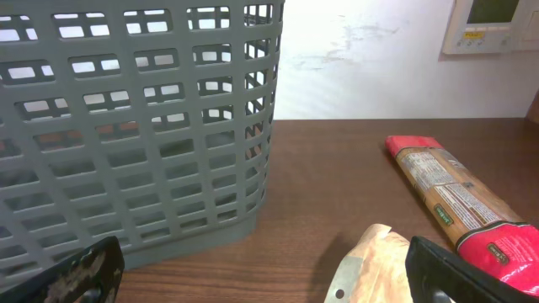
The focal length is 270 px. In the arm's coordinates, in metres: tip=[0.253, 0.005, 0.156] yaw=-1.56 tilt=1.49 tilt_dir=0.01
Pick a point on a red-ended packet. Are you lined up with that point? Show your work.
Red-ended packet: at (494, 240)
Where the gripper would land, going straight down: below the image
Offset right in the image ≈ 0.220 m
Offset up in the image ≈ 0.124 m
Image right, in the arm's axes = (cos(yaw), sin(yaw)) = (cos(-1.56), sin(-1.56)) = (0.011, -1.000)
Image up, in the arm's axes = (-sin(yaw), cos(yaw)) = (1.000, 0.011)
Move = offset right * image right + offset up * image up = 0.220 * (0.011, -1.000) + 0.124 * (1.000, 0.011) = (0.126, -0.219) m
Target = tip + move = (0.253, 0.005) + (0.126, -0.219) = (0.379, -0.214) m
Distance to move = sqrt(0.126^2 + (-0.219)^2) = 0.253 m
Lined up (within 0.02 m)? 0.253 >= 0.02, so no
